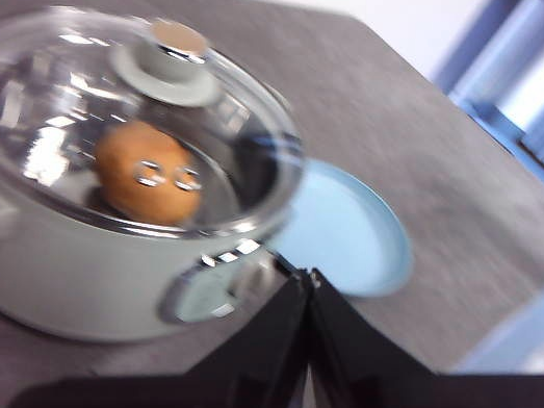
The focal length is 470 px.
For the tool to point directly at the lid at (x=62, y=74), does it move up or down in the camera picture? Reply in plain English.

The gripper, to aim squarely at the lid at (x=62, y=74), must move in the image up.

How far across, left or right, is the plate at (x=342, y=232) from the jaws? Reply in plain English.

Lining my fingers up with the plate at (x=342, y=232) takes a sideways move of 0.041 m right.

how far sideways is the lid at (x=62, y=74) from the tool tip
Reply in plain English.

Centering the tool tip on the lid at (x=62, y=74) calls for a sideways translation of 0.190 m left.

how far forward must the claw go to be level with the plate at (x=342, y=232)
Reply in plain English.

The plate at (x=342, y=232) lies ahead of the gripper tips, along the gripper axis, by 0.383 m.

